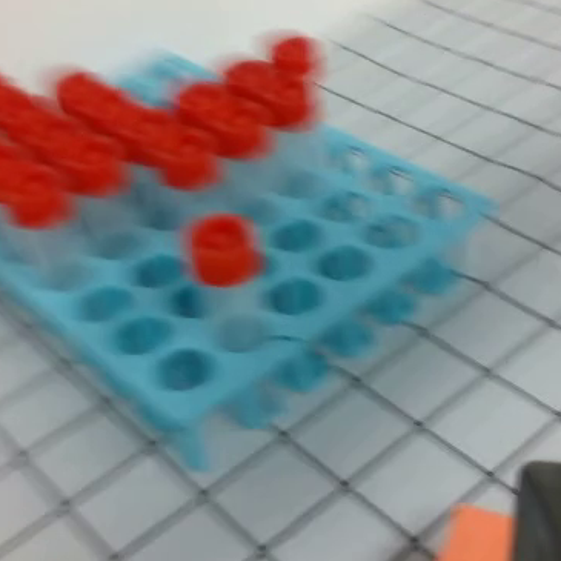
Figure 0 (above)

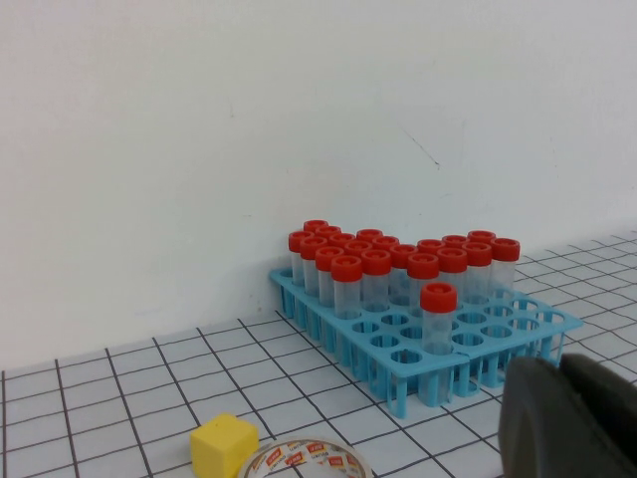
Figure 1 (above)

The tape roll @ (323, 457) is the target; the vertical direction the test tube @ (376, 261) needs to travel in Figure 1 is down.
